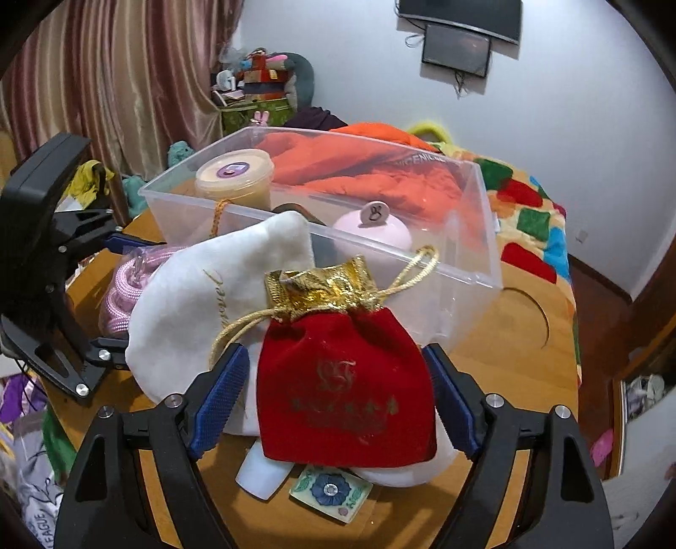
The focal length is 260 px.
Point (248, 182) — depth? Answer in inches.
7.0 in
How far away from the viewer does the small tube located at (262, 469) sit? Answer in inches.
3.9 in
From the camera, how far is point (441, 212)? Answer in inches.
9.6 in
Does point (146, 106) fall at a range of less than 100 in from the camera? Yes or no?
yes
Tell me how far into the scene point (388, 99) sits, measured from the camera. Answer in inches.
54.4 in
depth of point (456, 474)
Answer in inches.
4.3 in
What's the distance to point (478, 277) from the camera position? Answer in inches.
4.1 in
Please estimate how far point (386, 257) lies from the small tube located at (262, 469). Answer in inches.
4.7 in
